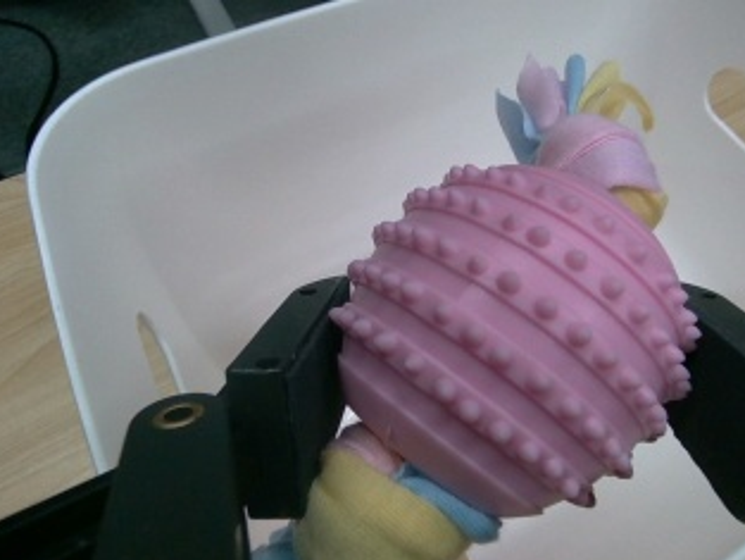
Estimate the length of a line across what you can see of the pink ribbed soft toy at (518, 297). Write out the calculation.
Real span: about 5.2 cm
Edge pixels: (412, 191), (655, 434)
Span in the image = sqrt((655 - 412)^2 + (434 - 191)^2) = 344 px
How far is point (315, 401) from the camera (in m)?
0.077
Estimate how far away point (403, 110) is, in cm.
21.3
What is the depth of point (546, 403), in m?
0.067
